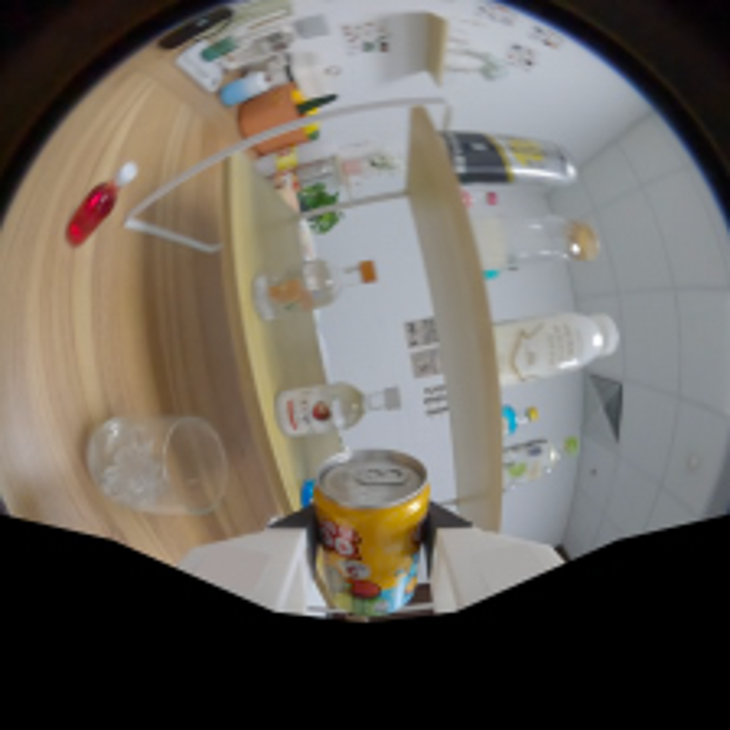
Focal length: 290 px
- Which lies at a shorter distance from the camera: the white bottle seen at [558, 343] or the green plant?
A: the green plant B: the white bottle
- B
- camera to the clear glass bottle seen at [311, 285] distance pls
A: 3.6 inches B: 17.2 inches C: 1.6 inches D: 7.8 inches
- D
